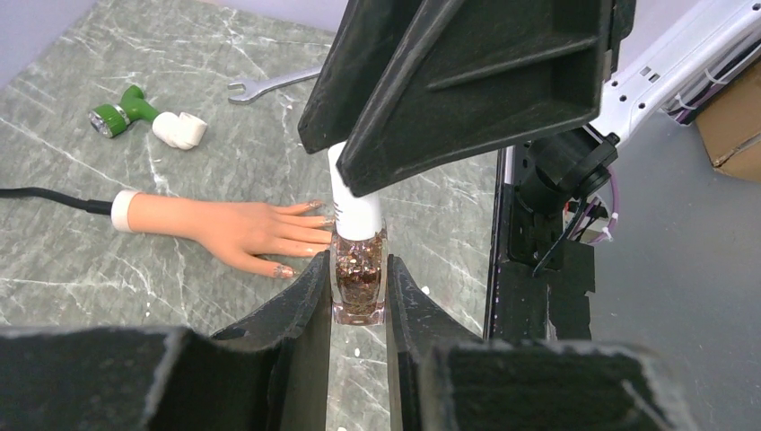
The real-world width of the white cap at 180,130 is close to 6.3 centimetres.
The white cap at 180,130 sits 49.2 centimetres from the camera.
